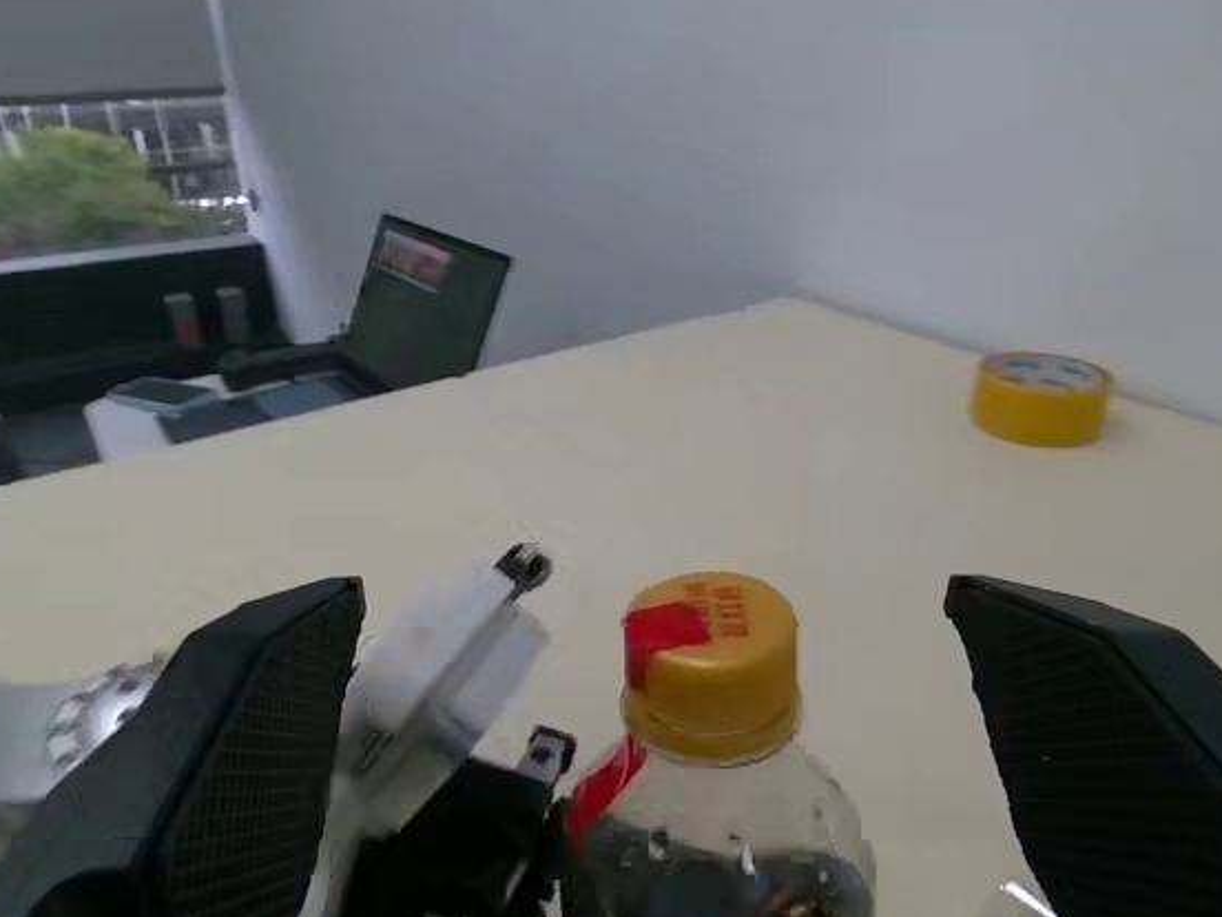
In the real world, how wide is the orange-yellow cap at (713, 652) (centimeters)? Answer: It measures about 2.7 centimeters.
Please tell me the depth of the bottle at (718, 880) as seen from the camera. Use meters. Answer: Maybe 0.149 meters.
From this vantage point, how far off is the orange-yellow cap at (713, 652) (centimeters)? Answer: It's 13.7 centimeters away.
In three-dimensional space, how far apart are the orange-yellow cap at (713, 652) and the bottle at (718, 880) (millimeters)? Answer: It's about 42 millimeters.
